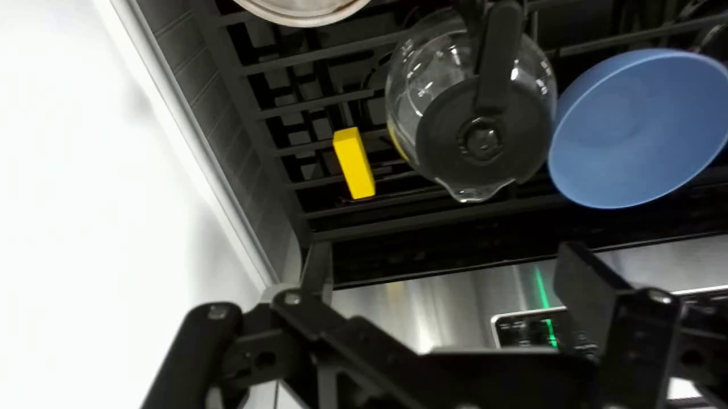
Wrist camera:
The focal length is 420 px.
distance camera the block 0.468 m
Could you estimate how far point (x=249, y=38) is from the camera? 0.435 m
